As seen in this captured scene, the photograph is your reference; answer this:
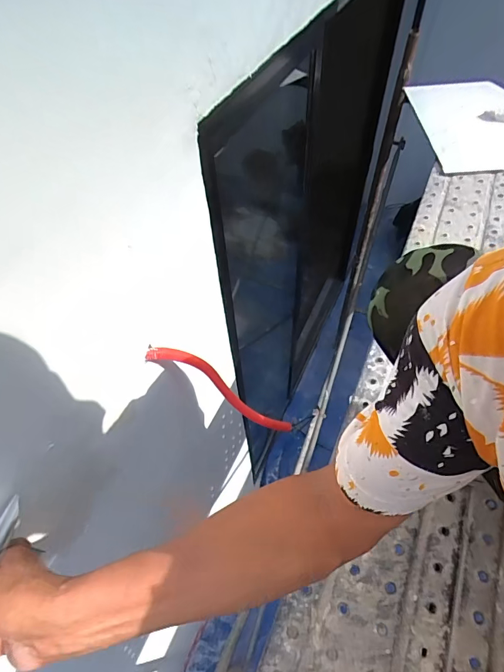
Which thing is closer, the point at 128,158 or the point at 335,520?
the point at 335,520

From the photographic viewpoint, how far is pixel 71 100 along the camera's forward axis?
557 mm

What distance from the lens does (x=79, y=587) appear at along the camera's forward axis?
1.001 feet

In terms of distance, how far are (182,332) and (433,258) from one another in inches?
31.06

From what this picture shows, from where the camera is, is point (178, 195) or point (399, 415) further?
point (178, 195)

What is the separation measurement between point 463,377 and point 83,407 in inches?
17.60

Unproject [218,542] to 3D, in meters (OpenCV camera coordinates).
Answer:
(-0.029, 0.180, 0.340)

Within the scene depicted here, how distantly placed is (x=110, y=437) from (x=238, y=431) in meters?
0.865

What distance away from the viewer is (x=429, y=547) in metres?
0.566

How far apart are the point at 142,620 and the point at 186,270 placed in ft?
2.238

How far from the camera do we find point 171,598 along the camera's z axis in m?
0.317

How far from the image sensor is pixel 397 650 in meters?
0.498

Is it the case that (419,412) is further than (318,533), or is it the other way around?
(318,533)

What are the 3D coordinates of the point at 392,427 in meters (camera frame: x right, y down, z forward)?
(0.107, 0.070, 0.298)

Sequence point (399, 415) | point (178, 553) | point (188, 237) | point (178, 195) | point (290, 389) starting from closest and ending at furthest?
point (399, 415) < point (178, 553) < point (178, 195) < point (188, 237) < point (290, 389)

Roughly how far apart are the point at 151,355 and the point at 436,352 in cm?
45.8

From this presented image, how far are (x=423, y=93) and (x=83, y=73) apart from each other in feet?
4.676

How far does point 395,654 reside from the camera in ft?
1.626

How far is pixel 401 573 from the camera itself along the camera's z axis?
544mm

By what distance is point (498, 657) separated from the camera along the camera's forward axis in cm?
48.6

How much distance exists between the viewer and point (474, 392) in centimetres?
24.6

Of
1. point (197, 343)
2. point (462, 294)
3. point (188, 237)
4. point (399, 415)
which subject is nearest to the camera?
point (462, 294)

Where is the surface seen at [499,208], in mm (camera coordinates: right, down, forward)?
(660, -341, 1042)
